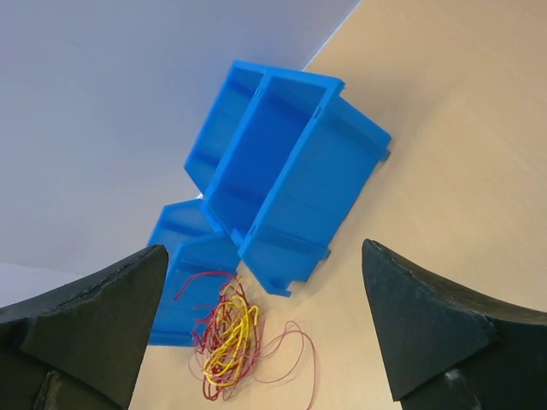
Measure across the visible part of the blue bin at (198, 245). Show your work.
Real span ≈ 22.3 cm
Opposite edges: (194, 200), (194, 326)
Apparent span = 326 - 200 = 126 px
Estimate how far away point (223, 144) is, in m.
0.60
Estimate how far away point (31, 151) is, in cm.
61.5
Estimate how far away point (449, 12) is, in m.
0.38
